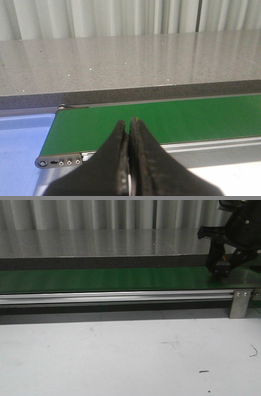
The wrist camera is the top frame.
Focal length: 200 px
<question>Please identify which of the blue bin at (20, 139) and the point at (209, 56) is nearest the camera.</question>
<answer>The blue bin at (20, 139).</answer>
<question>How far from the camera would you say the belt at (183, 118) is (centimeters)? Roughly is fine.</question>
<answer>Somewhere near 44 centimeters.</answer>
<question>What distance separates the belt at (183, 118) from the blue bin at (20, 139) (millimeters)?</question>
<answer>It comes to 401 millimeters.</answer>
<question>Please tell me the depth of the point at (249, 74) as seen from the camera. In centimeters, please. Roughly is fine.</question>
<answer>It's 59 centimeters away.</answer>
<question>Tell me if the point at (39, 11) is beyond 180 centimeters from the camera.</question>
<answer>No</answer>
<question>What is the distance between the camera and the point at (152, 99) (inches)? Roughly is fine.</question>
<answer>It's roughly 22 inches from the lens.</answer>
